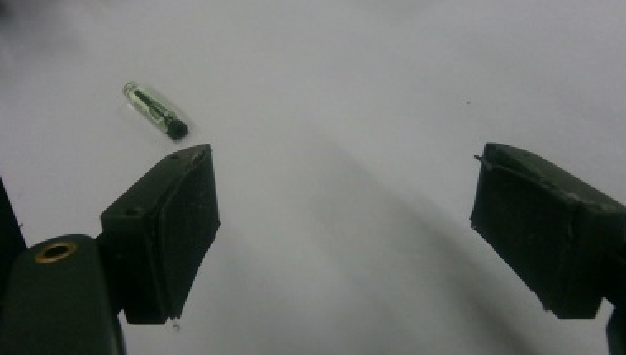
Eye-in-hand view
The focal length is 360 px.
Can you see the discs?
No
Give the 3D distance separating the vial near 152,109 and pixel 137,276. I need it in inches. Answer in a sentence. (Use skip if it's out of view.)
Measured point to point, the vial near 152,109 and pixel 137,276 are 5.3 in apart.
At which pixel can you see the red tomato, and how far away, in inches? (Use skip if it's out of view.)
skip
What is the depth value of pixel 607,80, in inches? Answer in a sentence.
The camera is separated from pixel 607,80 by 5.2 in.
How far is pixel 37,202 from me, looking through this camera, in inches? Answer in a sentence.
The depth of pixel 37,202 is 7.6 in.
